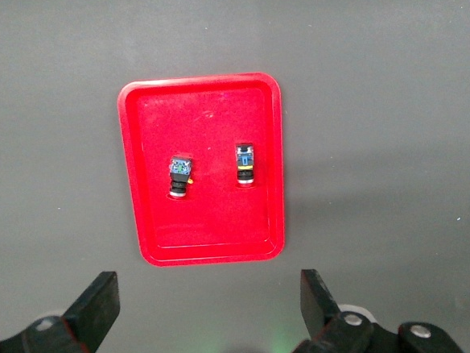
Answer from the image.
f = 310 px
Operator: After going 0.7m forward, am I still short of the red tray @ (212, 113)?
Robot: no
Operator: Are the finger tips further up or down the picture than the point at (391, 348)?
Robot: up
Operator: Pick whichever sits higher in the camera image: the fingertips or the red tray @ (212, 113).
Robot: the red tray @ (212, 113)
